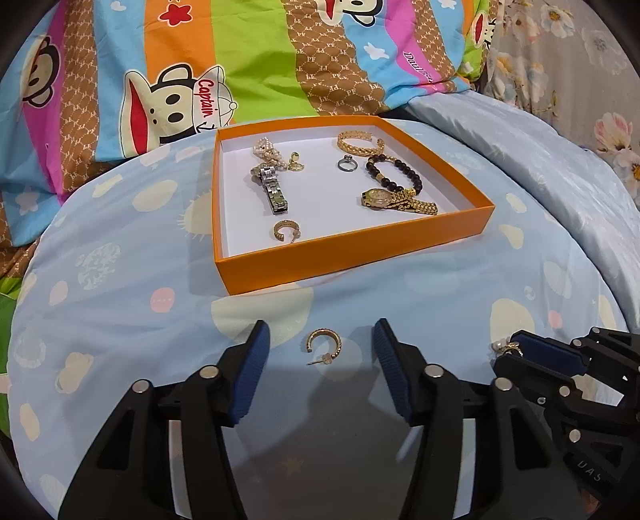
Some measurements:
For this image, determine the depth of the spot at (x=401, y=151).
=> ~10.2 inches
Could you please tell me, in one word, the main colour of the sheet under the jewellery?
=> Blue
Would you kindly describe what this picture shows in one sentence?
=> A gripper is held over a patterned sheet on which a small hoop-shaped piece of jewellery lies, with a shallow box of watches, bracelets and rings behind it and a colourful cartoon quilt in the background.
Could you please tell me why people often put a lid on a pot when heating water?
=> A lid keeps the heat in, so the water boils faster.
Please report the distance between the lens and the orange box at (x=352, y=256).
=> ~5.5 inches
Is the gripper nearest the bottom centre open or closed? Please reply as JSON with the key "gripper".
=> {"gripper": "open"}
